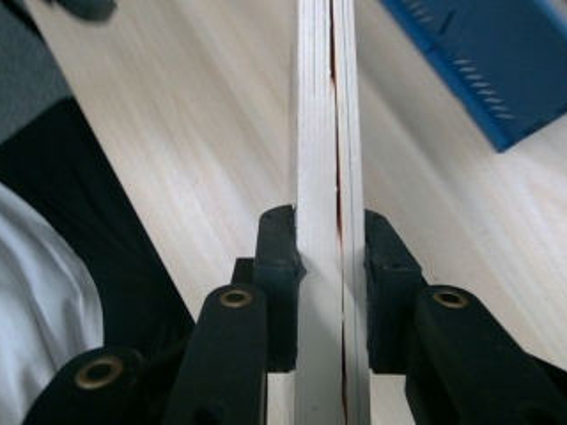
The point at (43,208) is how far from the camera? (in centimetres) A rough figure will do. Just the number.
35

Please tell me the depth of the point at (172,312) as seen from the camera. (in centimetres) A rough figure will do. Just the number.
35

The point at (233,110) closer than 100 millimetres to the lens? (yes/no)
no

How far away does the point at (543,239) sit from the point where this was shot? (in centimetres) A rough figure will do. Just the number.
25

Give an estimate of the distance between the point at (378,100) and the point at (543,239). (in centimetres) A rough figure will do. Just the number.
14

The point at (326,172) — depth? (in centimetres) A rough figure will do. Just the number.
9

